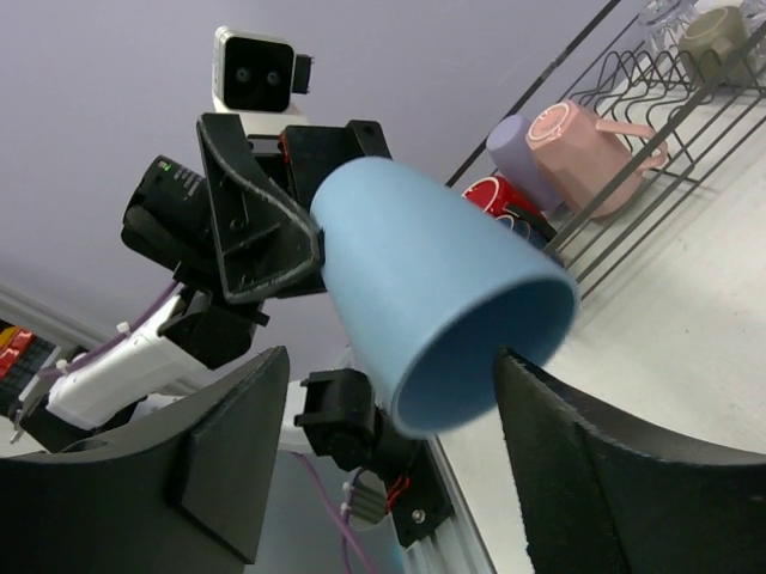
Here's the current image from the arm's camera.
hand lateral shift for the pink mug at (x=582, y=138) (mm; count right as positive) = 184
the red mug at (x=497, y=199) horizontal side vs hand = right
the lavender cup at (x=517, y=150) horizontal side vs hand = right
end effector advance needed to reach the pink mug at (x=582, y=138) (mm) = 323
